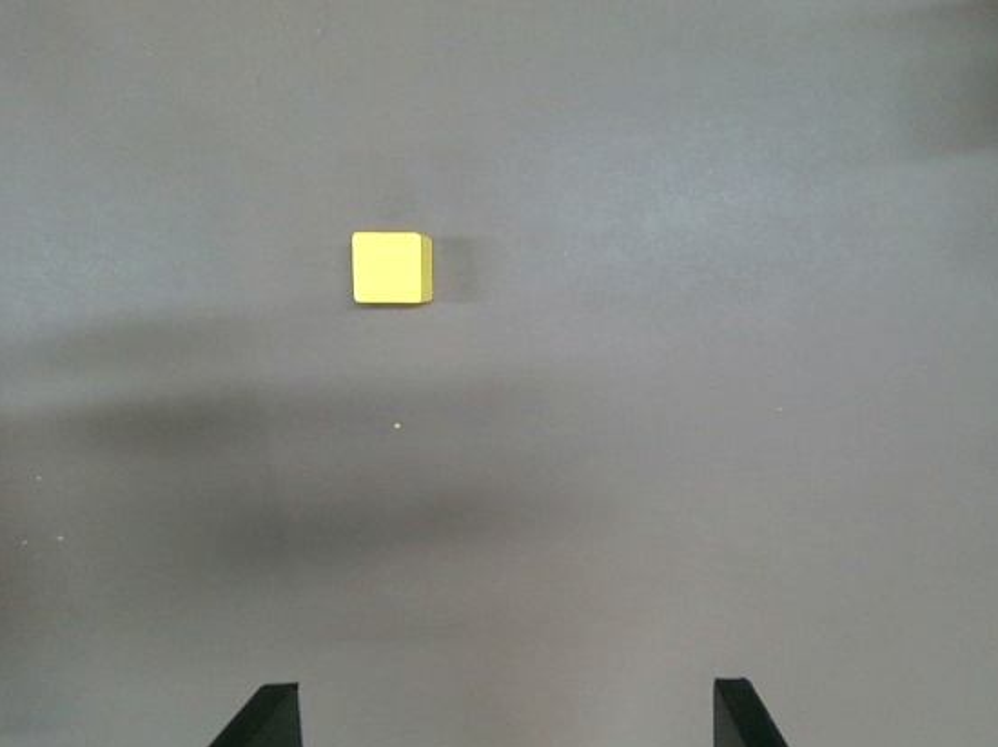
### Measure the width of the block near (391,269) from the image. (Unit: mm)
About 57 millimetres, judging by the image.

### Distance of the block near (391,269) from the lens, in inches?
Depth: 19.7 inches.

